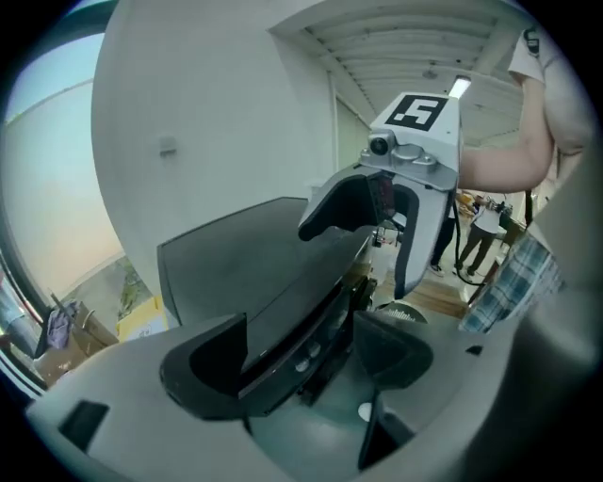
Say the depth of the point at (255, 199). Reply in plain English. The point at (255, 199) sits 1073 mm from the camera.
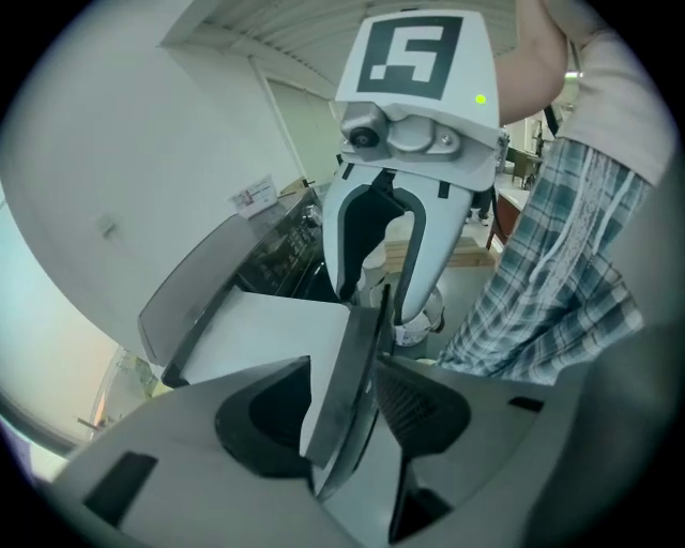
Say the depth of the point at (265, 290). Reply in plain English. The point at (265, 290) sits 306 mm from the camera.
